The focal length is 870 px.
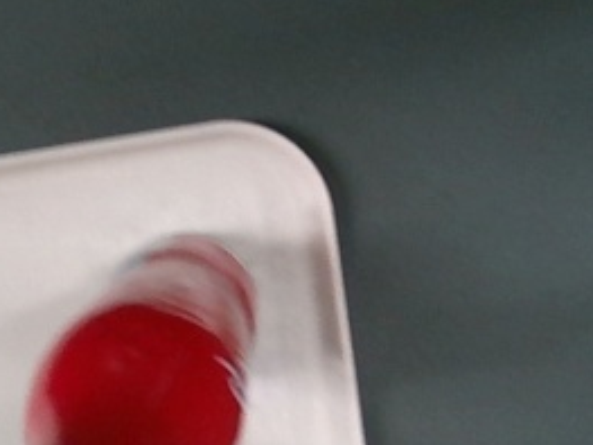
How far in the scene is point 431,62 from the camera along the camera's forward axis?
30.0cm

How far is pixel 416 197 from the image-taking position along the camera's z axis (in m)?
0.31

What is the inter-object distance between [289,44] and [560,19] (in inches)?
3.54

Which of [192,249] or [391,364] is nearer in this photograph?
[192,249]

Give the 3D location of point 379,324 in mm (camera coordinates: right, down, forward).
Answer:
(29, 36, 312)

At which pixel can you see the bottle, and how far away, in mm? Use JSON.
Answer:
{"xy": [138, 409], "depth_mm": 181}

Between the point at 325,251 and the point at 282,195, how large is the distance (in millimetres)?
25

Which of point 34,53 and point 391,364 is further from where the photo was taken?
point 391,364

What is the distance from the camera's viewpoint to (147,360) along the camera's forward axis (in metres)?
0.19

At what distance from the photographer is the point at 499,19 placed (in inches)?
11.78

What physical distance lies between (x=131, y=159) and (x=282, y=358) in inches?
3.47

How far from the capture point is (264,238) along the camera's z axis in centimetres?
30.4

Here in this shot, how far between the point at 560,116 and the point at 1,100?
0.19 meters

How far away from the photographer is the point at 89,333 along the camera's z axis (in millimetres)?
200

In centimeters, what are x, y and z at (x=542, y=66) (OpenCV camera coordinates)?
(8.1, -5.2, 30.2)

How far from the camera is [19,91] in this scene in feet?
0.96

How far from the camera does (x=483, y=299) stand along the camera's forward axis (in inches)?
12.28
